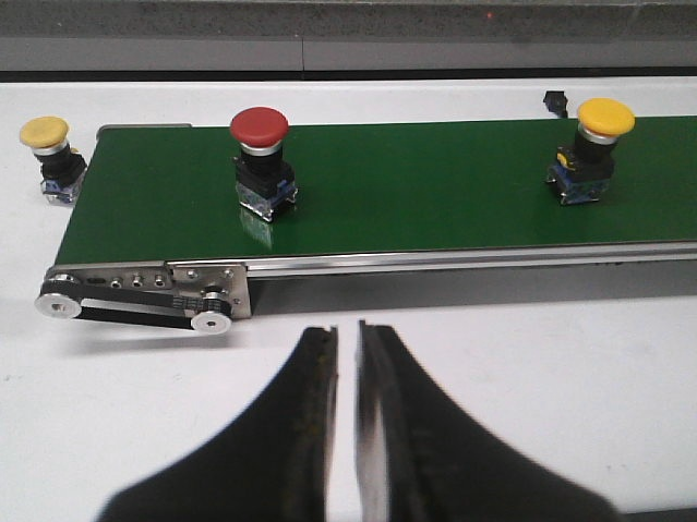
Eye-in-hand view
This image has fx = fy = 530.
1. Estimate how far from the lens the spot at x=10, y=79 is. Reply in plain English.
It's 610 mm away.
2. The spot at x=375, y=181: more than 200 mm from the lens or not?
Yes
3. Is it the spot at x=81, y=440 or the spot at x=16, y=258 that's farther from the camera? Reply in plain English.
That would be the spot at x=16, y=258.
